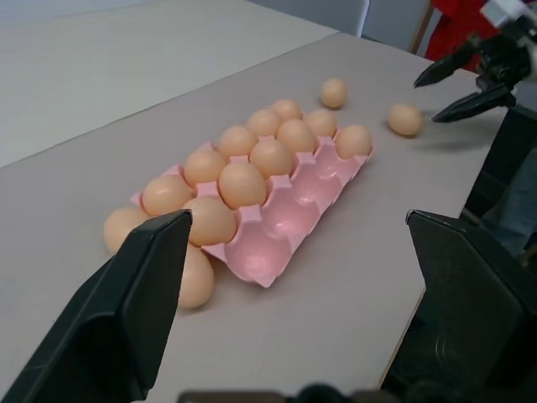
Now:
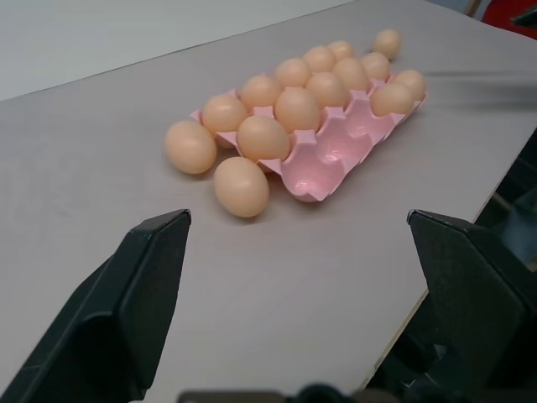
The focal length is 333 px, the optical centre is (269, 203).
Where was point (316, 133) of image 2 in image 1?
[262, 207]
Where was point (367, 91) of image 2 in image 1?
[314, 152]
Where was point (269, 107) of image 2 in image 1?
[213, 183]
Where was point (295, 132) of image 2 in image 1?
[240, 209]
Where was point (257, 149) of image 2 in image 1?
[200, 235]
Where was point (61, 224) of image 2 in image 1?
out of view
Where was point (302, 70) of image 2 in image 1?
[246, 138]
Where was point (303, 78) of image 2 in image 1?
[247, 145]
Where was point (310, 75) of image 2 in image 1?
[255, 141]
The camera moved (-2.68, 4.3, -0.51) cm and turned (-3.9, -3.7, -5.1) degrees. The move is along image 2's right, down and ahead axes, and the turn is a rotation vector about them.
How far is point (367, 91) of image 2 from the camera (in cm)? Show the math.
In image 1: (314, 152)
Lens distortion: small
Corrected for the turn = (314, 152) rotated by (3.9, 3.7, 5.1) degrees = (342, 133)
Disparity in y = 133 - 91 = 42 px
Pixels from centre = 133 - 203 = -70 px
Depth = (focal length · move down - pixels from centre · move ahead) / disparity = (333 · 4.3 - (-70) · (-0.51)) / 42 = (1431.9 - 35.7) / 42 = 1396.2 / 42 = 33.2 cm
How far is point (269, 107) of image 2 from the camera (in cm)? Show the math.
In image 1: (213, 183)
Lens distortion: small
Corrected for the turn = (213, 183) rotated by (3.9, 3.7, 5.1) degrees = (238, 156)
Disparity in y = 156 - 107 = 49 px
Pixels from centre = 156 - 203 = -47 px
Depth = (focal length · move down - pixels from centre · move ahead) / disparity = (333 · 4.3 - (-47) · (-0.51)) / 49 = (1431.9 - 23.97) / 49 = 1407.93 / 49 = 28.7 cm
